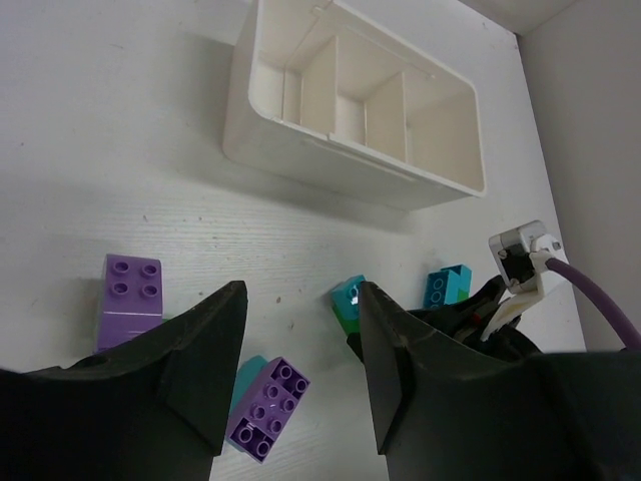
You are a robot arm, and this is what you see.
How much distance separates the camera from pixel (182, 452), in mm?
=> It's about 79 mm away.
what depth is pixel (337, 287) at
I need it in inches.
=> Roughly 15.0 in from the viewpoint.
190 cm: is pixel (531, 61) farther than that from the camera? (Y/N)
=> N
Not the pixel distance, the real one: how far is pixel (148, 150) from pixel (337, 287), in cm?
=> Around 20.5 cm, point to point.
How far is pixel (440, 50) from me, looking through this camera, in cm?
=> That's 59.4 cm.
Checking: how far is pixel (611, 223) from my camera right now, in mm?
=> About 660 mm.
